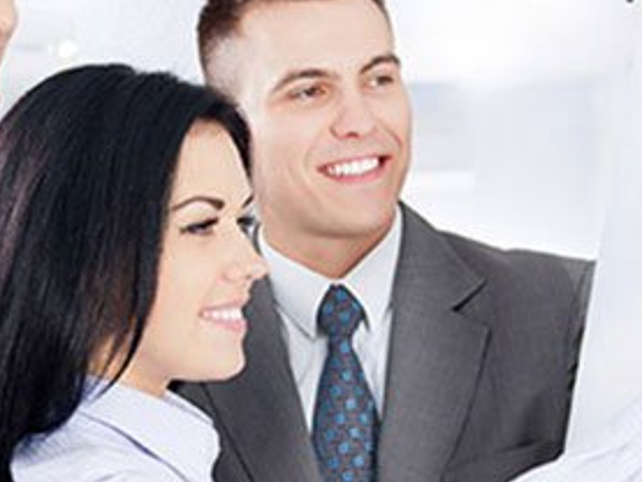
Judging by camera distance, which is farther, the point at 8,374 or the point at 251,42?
the point at 251,42

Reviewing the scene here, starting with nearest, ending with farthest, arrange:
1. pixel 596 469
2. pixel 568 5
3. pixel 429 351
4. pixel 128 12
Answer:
pixel 596 469 → pixel 429 351 → pixel 128 12 → pixel 568 5

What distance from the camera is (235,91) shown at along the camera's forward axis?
6.43 ft

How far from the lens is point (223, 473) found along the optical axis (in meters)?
1.69

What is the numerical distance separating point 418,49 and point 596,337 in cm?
246

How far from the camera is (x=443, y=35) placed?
400 cm

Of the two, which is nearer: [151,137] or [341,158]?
[151,137]

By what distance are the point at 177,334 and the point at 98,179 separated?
154 mm

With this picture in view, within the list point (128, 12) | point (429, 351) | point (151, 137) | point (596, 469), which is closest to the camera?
point (596, 469)

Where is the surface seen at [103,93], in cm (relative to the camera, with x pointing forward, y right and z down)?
(139, -20, -13)

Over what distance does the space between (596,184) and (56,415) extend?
2.95 m

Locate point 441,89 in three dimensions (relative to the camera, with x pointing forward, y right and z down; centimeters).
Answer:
(403, 32, -40)

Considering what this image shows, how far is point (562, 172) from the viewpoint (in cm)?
408

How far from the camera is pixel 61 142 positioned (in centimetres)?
136

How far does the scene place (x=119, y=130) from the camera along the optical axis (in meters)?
1.36

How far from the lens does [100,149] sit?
4.43ft

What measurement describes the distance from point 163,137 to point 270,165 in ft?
1.86

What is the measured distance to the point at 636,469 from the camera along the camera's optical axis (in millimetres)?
1129

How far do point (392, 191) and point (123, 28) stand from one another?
1.12 metres

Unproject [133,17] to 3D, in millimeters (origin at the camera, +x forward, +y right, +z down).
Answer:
(2851, -351, -417)

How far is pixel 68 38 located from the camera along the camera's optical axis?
3661mm

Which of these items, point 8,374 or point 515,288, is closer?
point 8,374

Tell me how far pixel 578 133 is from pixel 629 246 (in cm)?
255
